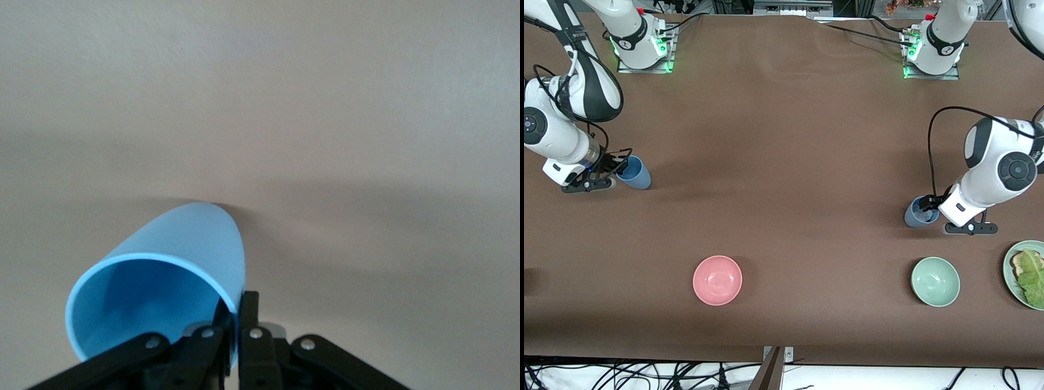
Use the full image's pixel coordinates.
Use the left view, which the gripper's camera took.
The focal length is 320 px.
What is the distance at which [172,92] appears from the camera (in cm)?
22.3

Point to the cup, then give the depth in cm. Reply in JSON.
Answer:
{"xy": [162, 277], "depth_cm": 21.0}

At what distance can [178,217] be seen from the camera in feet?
0.597

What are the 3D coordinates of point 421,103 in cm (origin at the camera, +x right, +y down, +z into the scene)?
(11.3, -6.6, 22.2)

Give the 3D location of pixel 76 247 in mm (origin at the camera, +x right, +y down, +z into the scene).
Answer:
(-153, 42, 256)

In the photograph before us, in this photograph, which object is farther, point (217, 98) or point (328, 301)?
point (328, 301)

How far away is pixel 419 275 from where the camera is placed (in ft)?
0.841

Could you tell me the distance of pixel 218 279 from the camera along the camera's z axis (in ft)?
0.429

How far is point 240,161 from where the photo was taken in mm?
235

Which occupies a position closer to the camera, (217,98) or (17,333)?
(217,98)

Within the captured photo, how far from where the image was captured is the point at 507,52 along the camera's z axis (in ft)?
0.696

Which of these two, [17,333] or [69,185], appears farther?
[17,333]

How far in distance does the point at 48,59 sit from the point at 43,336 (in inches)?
9.23

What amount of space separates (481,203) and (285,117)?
0.165m

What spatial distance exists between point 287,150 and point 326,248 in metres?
0.085

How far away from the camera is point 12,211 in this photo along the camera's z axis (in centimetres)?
24.9

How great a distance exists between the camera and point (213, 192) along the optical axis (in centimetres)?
24.2

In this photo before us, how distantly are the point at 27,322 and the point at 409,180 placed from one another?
1.130 ft
